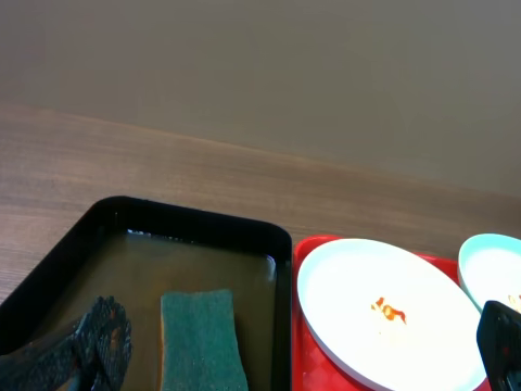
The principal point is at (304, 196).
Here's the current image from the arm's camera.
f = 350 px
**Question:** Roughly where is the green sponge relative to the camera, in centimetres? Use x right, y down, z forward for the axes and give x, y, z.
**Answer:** -6.5, 10.8, 22.5

